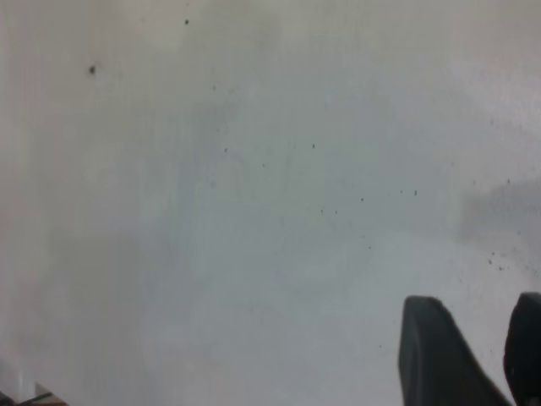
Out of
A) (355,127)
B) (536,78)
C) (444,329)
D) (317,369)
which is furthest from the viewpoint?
(317,369)

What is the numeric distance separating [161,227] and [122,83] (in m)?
0.08

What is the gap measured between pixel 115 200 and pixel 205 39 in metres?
0.11

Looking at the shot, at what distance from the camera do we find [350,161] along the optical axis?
0.21 metres

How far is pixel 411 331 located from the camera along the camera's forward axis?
109mm

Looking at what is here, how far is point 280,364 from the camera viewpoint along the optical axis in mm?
261

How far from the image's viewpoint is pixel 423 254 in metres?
0.21

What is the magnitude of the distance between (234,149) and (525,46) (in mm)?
125

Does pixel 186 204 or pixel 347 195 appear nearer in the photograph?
pixel 347 195

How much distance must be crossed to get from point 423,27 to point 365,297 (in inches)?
4.46

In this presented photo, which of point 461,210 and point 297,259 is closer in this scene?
point 461,210

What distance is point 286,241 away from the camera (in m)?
0.24

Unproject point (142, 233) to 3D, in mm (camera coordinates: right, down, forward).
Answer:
(-68, 14, 284)

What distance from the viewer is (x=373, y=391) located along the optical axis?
23.9 centimetres

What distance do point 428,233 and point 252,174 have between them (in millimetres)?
83

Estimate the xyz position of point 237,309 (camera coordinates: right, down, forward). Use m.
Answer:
(-0.014, 0.052, 0.265)

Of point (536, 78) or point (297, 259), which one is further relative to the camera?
point (297, 259)

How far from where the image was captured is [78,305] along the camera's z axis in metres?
0.33

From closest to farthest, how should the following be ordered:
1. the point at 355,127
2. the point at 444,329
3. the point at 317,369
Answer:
the point at 444,329 < the point at 355,127 < the point at 317,369

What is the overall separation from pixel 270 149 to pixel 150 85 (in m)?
0.07

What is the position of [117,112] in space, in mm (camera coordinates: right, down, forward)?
(-78, -50, 270)

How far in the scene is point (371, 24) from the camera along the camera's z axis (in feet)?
0.65

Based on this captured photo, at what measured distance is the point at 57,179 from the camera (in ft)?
1.00
